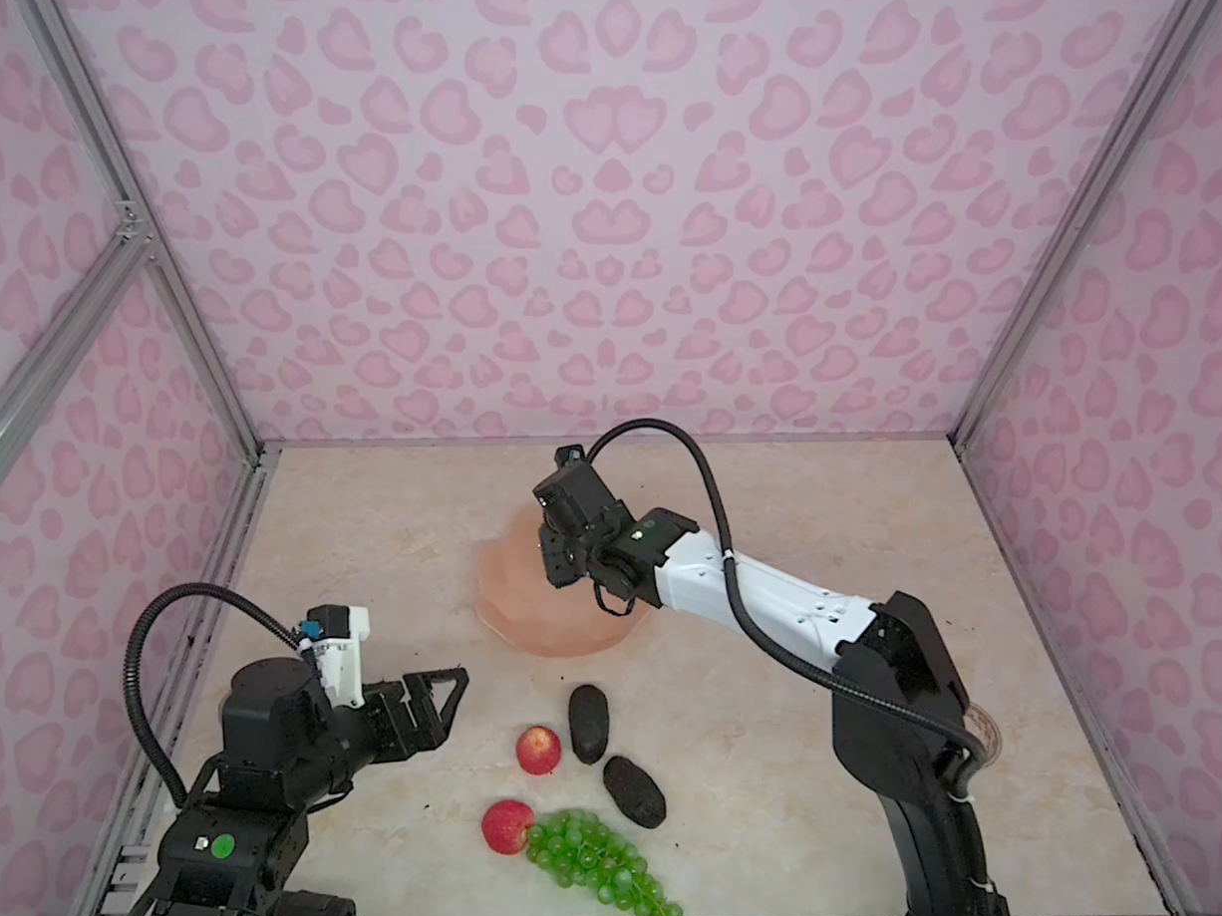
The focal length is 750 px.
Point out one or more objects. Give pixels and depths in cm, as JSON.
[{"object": "green fake grape bunch", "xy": [570, 845], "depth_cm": 79.4}, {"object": "aluminium corner frame post", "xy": [219, 364], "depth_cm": 113.2}]
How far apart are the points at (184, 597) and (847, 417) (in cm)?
103.2
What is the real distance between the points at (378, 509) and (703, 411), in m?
0.546
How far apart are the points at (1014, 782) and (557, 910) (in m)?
0.549
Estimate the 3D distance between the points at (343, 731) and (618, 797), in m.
0.354
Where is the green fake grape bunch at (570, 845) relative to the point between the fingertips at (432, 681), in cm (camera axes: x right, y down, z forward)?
13.8, 18.7, 5.2
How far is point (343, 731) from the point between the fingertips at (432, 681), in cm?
13.0
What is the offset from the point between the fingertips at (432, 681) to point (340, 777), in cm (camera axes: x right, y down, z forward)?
-5.1, 4.8, -13.1
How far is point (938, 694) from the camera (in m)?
0.549
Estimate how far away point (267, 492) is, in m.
1.188
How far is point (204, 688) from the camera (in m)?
0.969
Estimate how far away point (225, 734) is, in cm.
53.5
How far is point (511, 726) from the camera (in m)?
0.924
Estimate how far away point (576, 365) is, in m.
1.158
